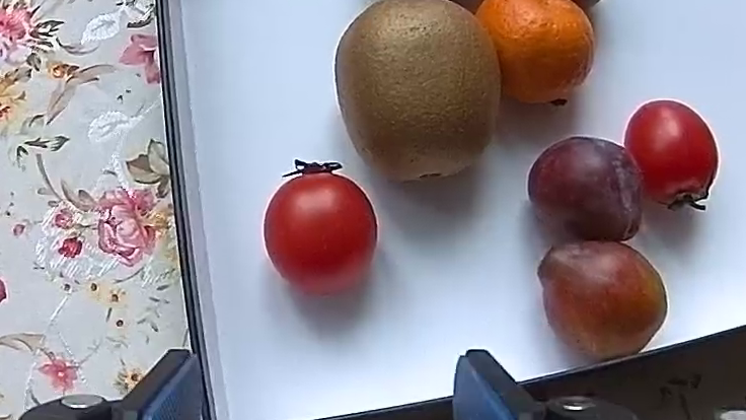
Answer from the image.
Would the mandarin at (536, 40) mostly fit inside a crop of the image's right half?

Yes.

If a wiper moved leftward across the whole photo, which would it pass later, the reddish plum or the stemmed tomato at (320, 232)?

The stemmed tomato.

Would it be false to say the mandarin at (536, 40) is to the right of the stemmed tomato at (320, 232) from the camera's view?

No.

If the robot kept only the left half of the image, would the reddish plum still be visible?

No.

